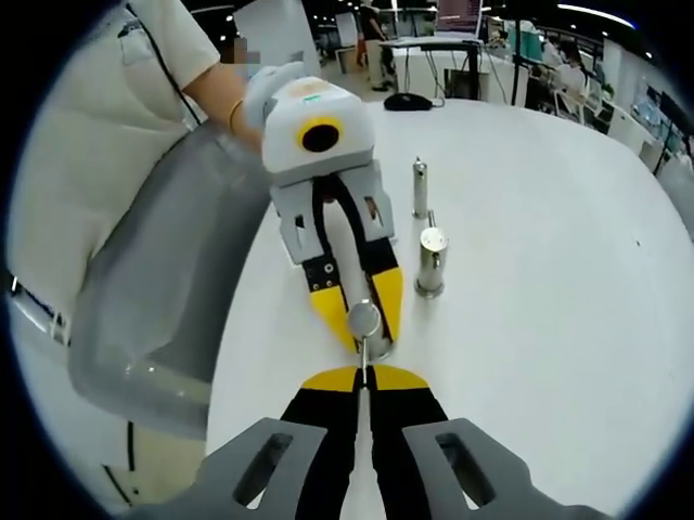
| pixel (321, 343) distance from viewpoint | 18.3 cm. |
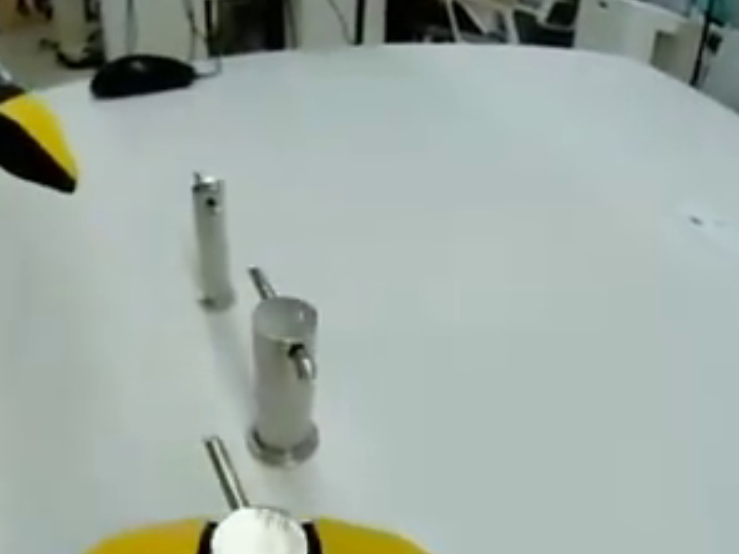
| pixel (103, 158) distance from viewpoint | 35.9 cm. |
